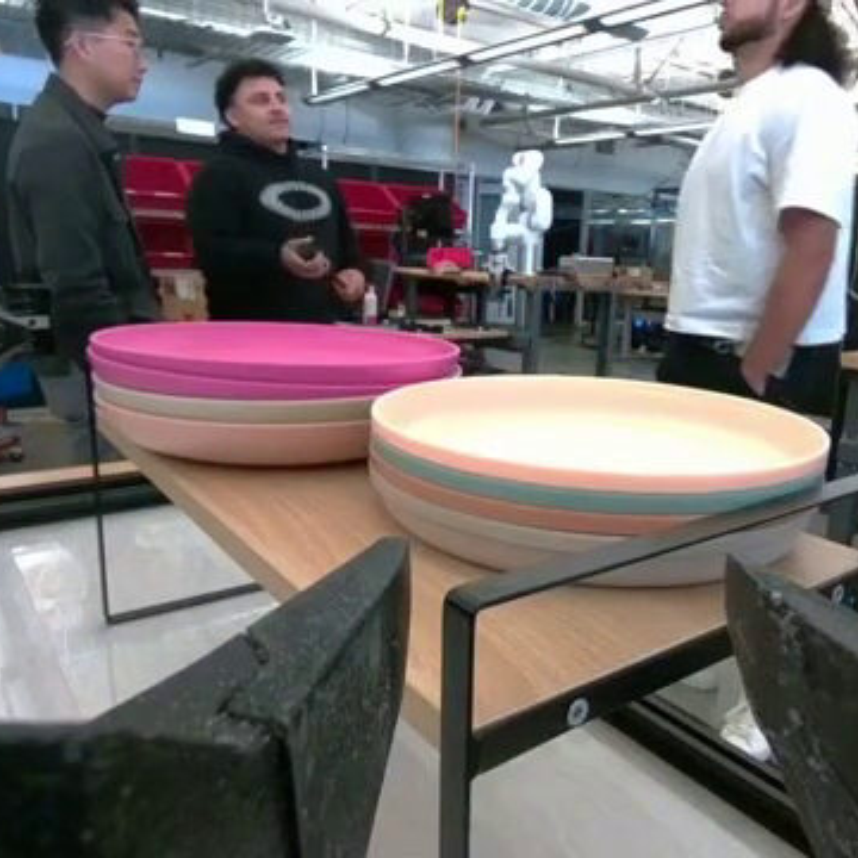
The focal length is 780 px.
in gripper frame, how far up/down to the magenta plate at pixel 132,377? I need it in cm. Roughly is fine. down by 4 centimeters
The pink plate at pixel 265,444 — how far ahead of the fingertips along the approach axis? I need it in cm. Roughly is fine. 22 centimeters
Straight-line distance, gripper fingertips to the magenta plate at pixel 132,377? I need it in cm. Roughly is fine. 29 centimeters
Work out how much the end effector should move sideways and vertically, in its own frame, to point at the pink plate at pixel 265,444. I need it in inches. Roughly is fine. left by 4 inches / down by 3 inches
